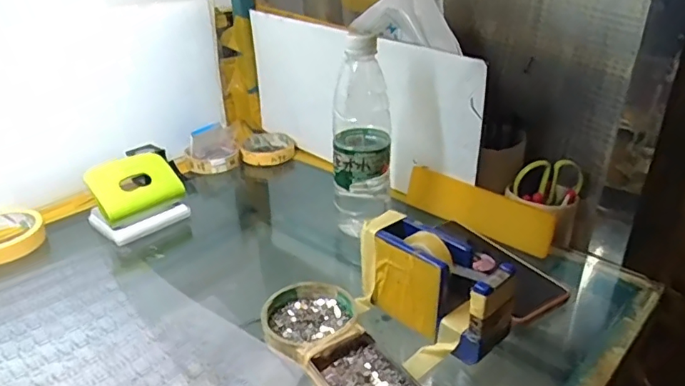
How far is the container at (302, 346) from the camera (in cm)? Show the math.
Edges: (266, 343), (343, 288)
Actual size ≈ 8.3 cm
Size in pixels = √((343 - 266)² + (343 - 288)²) = 95 px
Focal length ≈ 520 px
Depth = focal length · actual size / size in pixels = 520 · 8.3 / 95 = 45.4 cm
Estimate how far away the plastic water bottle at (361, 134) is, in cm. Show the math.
Edges: (359, 32), (359, 236)
Actual size ≈ 22.4 cm
Size in pixels = 236 - 32 = 204 px
Depth = focal length · actual size / size in pixels = 520 · 22.4 / 204 = 57.1 cm
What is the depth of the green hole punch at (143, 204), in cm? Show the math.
Edges: (88, 219), (183, 181)
Actual size ≈ 12.4 cm
Size in pixels = √((183 - 88)² + (219 - 181)²) = 102 px
Depth = focal length · actual size / size in pixels = 520 · 12.4 / 102 = 63.2 cm
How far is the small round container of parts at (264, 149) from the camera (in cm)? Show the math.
Edges: (239, 149), (295, 149)
Actual size ≈ 9.0 cm
Size in pixels = 295 - 239 = 56 px
Depth = focal length · actual size / size in pixels = 520 · 9.0 / 56 = 83.6 cm
